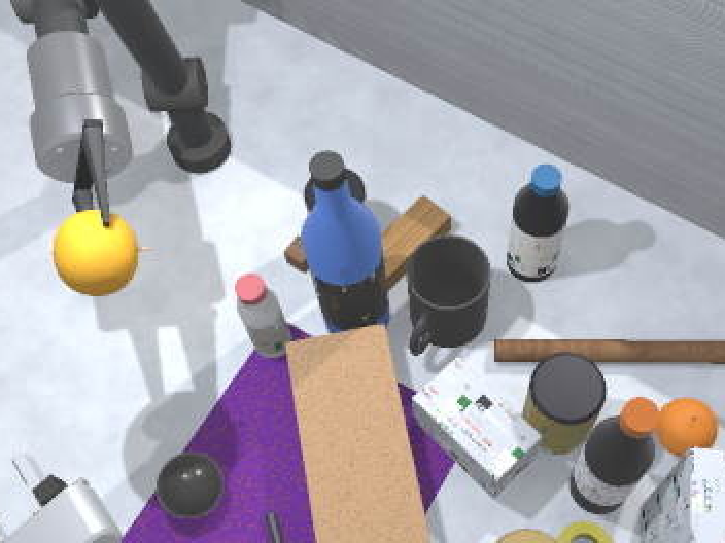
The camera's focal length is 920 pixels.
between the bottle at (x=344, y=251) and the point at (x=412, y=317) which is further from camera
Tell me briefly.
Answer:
My answer is the point at (x=412, y=317).
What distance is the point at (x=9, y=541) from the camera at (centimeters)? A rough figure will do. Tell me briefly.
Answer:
73 centimetres, roughly.
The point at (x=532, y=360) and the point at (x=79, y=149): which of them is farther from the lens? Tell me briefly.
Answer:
My answer is the point at (x=532, y=360).
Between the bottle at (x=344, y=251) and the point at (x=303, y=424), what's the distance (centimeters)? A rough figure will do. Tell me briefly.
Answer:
Straight line: 19 centimetres.
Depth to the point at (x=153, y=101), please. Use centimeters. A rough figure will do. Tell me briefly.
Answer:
I'd say 104 centimetres.
